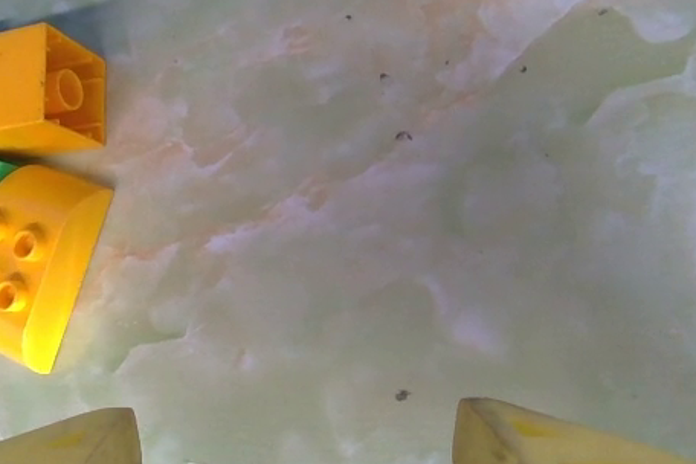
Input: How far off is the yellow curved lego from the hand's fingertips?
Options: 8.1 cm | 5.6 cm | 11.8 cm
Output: 11.8 cm
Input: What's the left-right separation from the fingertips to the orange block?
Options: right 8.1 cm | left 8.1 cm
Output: left 8.1 cm
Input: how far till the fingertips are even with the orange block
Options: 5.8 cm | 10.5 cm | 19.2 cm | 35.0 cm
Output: 10.5 cm
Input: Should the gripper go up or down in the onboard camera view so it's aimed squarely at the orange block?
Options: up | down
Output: up
